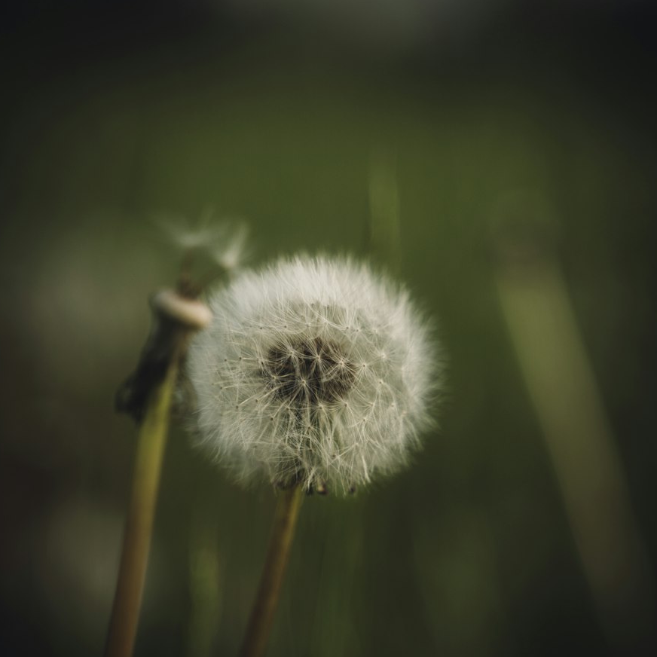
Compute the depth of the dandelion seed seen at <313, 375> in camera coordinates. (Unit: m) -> I'd say 0.144m.
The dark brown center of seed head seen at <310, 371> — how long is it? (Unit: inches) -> I'd put the dark brown center of seed head seen at <310, 371> at 0.7in.
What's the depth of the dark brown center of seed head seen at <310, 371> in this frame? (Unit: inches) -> Roughly 5.7in.
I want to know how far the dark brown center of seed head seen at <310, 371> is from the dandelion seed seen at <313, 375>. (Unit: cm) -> 0.1cm
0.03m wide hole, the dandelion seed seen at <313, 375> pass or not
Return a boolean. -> false
